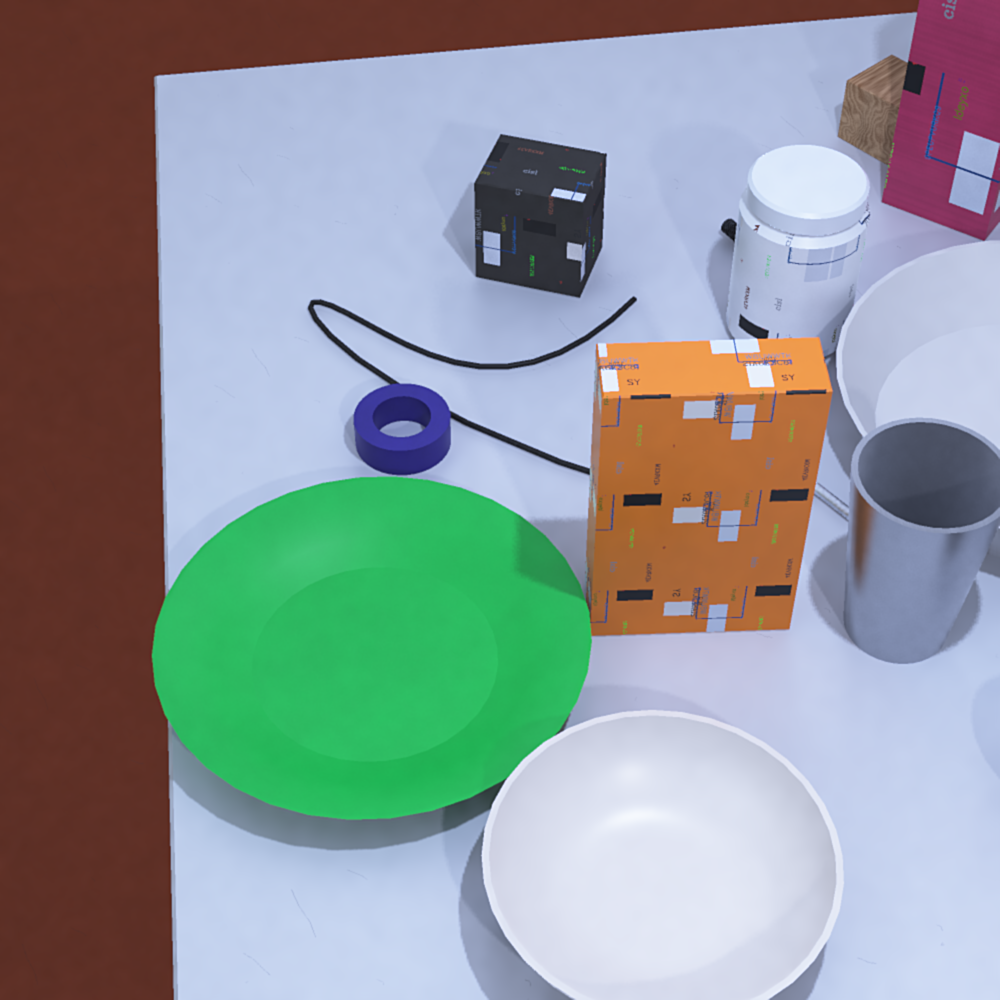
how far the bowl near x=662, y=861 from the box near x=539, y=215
~40.5 cm.
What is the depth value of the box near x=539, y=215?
~103.0 cm.
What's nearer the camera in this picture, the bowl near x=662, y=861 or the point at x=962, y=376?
The bowl near x=662, y=861.
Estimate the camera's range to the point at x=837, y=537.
~93.3 cm.
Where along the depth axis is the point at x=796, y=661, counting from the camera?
~87.7 cm.
